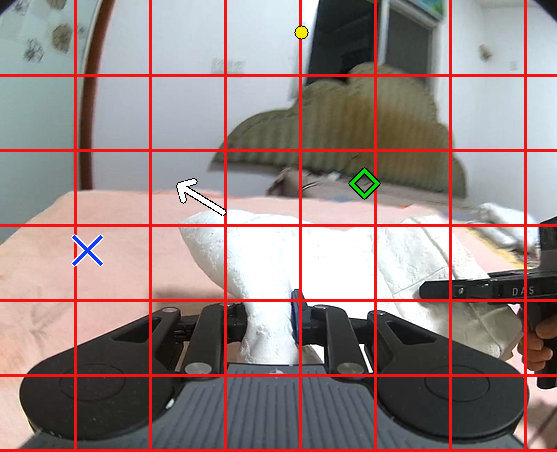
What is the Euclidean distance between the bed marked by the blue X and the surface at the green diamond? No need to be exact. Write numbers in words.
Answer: One hundred forty-seven centimetres.
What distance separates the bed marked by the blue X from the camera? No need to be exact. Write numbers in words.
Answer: Twenty-nine centimetres.
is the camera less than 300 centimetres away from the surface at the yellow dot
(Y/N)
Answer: Y.
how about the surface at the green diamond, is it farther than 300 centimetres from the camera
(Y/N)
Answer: N.
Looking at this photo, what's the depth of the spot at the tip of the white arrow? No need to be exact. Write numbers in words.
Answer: One hundred thirty-seven centimetres.
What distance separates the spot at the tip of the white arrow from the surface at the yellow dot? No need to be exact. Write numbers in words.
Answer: One hundred sixteen centimetres.
